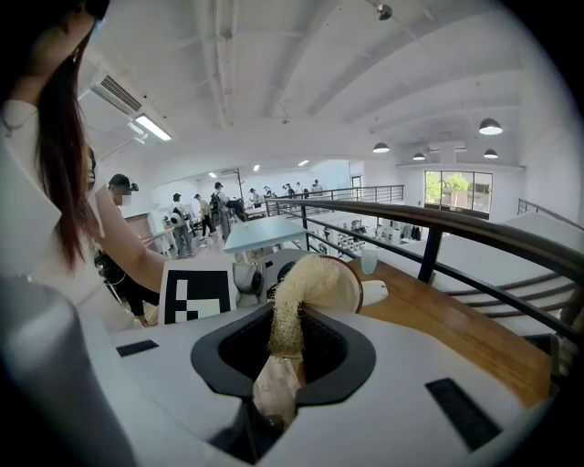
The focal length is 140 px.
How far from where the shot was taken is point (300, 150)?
347.2 cm

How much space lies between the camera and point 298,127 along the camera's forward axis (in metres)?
3.151

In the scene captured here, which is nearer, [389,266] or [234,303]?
[234,303]

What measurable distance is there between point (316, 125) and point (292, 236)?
3695mm

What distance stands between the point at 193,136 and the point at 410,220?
14.582 ft

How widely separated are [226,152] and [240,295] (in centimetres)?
401.1

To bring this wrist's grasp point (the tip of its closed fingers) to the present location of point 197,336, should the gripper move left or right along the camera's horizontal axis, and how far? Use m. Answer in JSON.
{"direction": "left", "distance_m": 0.038}

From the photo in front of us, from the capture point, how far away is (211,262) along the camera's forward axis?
0.116 meters

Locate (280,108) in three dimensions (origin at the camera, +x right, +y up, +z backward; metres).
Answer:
(-0.208, 3.001, -2.566)

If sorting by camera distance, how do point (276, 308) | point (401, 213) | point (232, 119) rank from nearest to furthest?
point (276, 308), point (401, 213), point (232, 119)

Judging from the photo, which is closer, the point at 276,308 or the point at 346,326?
the point at 346,326

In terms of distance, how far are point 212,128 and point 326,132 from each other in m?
3.067

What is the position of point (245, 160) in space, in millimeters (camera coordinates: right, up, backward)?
(-1138, 1983, -3274)

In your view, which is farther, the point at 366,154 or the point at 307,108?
the point at 366,154

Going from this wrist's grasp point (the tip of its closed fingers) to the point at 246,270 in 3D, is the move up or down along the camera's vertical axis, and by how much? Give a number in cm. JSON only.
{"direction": "up", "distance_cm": 2.2}

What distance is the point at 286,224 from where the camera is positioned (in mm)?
1596

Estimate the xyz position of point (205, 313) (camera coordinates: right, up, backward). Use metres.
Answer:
(-0.066, -0.062, -0.092)

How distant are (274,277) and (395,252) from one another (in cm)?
74.7

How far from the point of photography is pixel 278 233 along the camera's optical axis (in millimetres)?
1340

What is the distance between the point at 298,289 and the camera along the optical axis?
0.099m

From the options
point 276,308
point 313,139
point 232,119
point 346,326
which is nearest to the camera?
point 346,326

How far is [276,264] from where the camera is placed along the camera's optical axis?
0.161 metres

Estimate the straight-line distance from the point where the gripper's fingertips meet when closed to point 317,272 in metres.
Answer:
0.038

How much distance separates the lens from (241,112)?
2.512 metres

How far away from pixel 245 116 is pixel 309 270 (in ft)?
13.276

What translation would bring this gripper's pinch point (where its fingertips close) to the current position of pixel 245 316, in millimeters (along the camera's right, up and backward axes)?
(-20, 4, 30)

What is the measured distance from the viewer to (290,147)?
11.069 feet
